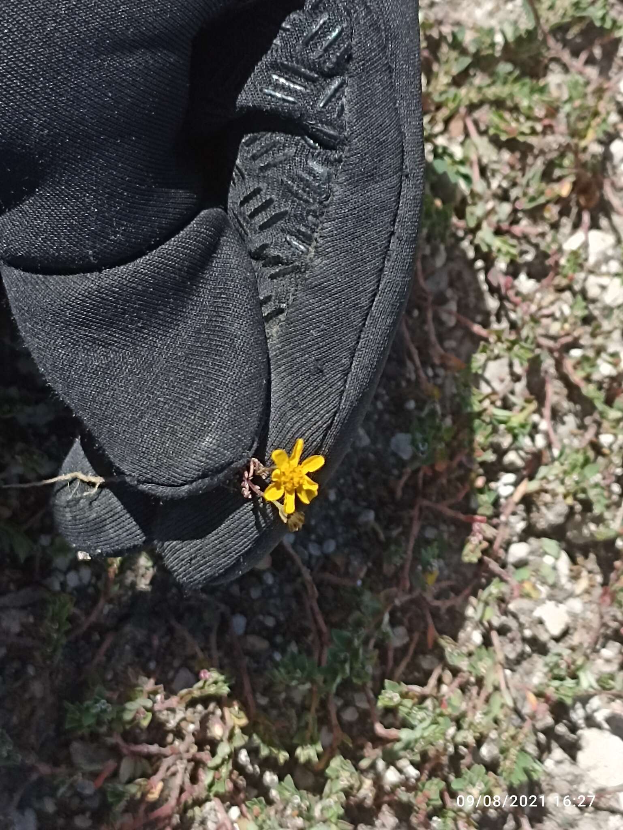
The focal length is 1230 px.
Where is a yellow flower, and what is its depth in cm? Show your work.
Location: (292, 477)
Opposite edges: (283, 510), (302, 439)
Apparent span = √((302 − 283)² + (510 − 439)²) = 73 px
Physical span ≈ 1.5 cm
Distance = focal length × physical span ÷ apparent span = 1230 × 1.5 ÷ 73 = 25.3 cm
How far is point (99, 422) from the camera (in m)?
0.249
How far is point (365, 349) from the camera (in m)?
0.260
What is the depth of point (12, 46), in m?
0.228
